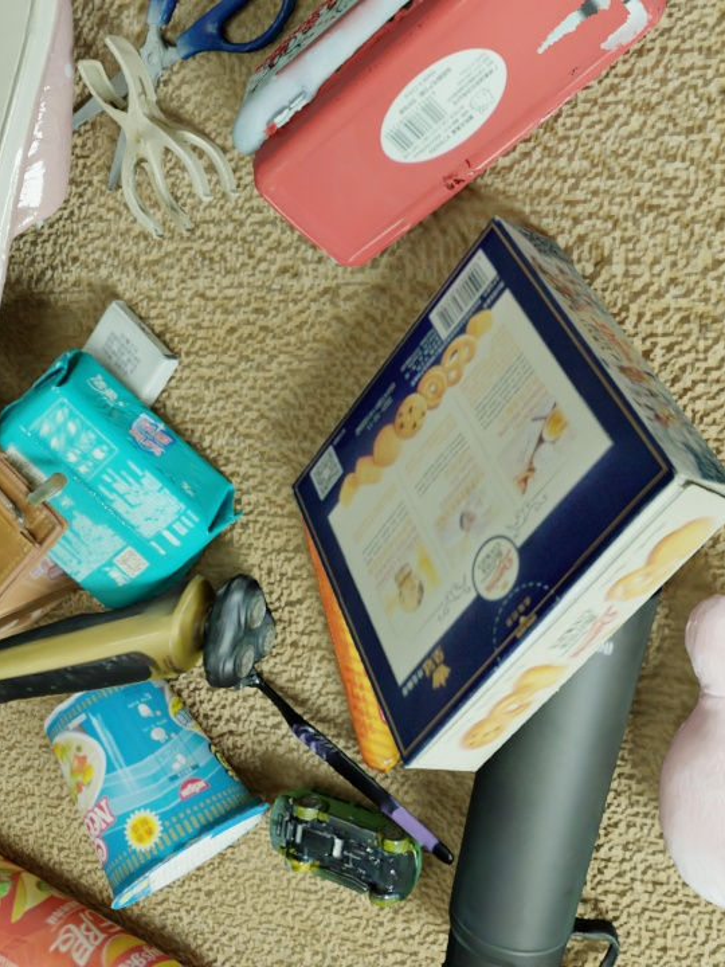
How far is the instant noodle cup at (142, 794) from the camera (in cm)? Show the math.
Edge pixels: (80, 692), (179, 878)
True size across the view ≈ 12.0 cm
Size in pixels = √((179 − 80)² + (878 − 692)²) = 211 px
Focal length ≈ 1230 px
Depth = focal length × true size ÷ size in pixels = 1230 × 12.0 ÷ 211 = 70.0 cm
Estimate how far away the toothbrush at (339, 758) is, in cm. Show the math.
Edge pixels: (251, 679), (450, 863)
True size across the view ≈ 14.6 cm
Size in pixels = √((450 − 251)² + (863 − 679)²) = 271 px
Depth = focal length × true size ÷ size in pixels = 1230 × 14.6 ÷ 271 = 66.3 cm
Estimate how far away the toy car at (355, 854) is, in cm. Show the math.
Edge pixels: (269, 813), (419, 875)
True size across the view ≈ 8.9 cm
Size in pixels = √((419 − 269)² + (875 − 813)²) = 162 px
Depth = focal length × true size ÷ size in pixels = 1230 × 8.9 ÷ 162 = 67.6 cm
